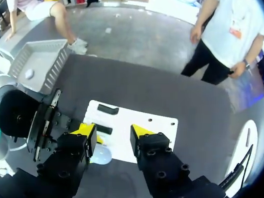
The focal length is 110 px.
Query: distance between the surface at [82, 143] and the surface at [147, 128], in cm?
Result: ~25.2 centimeters
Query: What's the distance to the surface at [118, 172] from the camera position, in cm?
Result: I'd estimate 26.4 centimeters.
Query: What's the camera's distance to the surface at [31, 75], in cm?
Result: I'd estimate 31.5 centimeters.
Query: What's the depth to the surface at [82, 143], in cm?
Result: 8.3 centimeters or so.
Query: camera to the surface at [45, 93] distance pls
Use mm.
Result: Maybe 283 millimeters.
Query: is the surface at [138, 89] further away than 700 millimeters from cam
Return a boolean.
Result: False
